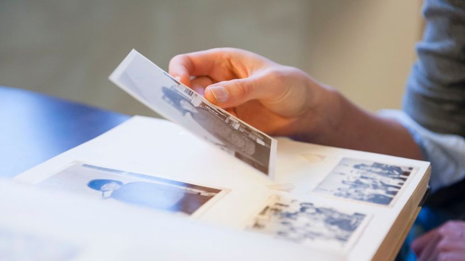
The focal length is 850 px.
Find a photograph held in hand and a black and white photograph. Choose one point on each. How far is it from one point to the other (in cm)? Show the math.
Photograph held in hand: pixel (195, 113), depth: about 64.0 cm
Black and white photograph: pixel (133, 189), depth: about 61.6 cm
Offset across the image: about 7.1 cm
Depth offset = 64.0 - 61.6 = 2.4 cm
Straight-line distance = sqrt(offset across the image^2 + depth offset^2) = sqrt(7.1^2 + 2.4^2) = 7.5 cm
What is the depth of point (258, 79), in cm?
71.2
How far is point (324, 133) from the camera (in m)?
0.80
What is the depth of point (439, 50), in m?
0.93
